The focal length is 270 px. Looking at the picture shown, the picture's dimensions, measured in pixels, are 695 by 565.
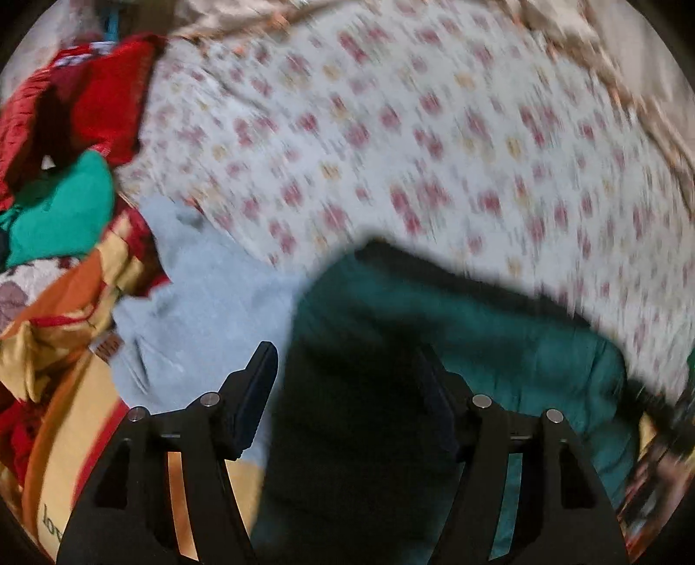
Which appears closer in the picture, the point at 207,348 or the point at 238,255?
the point at 207,348

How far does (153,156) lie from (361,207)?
1.236 feet

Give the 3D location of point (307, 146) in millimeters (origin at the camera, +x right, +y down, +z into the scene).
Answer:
(-48, -182, 319)

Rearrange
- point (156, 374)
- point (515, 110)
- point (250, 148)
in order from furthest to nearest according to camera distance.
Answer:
point (250, 148) → point (515, 110) → point (156, 374)

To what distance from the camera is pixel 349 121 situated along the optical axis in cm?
30.0

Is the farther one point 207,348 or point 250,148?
point 250,148

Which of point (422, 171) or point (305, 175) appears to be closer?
point (422, 171)

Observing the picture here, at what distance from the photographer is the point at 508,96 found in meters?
0.231

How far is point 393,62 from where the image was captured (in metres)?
0.254

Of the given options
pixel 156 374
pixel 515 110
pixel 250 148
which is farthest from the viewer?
pixel 250 148

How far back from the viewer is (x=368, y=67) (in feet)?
0.868

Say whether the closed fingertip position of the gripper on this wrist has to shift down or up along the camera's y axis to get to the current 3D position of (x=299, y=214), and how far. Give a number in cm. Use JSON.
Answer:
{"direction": "up", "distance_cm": 12.0}

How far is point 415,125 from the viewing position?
278mm

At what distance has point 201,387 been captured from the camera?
0.200 m

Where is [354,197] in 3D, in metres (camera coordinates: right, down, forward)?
(0.012, -0.103, 0.308)

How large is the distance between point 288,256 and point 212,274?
9.5cm

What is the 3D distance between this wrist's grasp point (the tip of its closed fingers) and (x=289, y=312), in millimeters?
141

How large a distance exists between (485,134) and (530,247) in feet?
0.493

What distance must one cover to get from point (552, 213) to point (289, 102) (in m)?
0.388

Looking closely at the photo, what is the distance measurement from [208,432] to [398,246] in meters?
0.275

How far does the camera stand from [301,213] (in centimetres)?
31.5

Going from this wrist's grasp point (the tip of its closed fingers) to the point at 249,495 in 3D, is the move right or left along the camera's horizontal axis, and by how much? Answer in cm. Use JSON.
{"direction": "left", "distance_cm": 7.2}

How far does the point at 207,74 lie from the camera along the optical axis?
1.015 feet

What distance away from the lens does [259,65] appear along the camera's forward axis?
0.291 m

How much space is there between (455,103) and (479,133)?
0.048 meters

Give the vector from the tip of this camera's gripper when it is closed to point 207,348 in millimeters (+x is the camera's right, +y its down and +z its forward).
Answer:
(-137, 29, 109)

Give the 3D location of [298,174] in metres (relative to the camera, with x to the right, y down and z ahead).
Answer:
(-0.058, -0.139, 0.318)
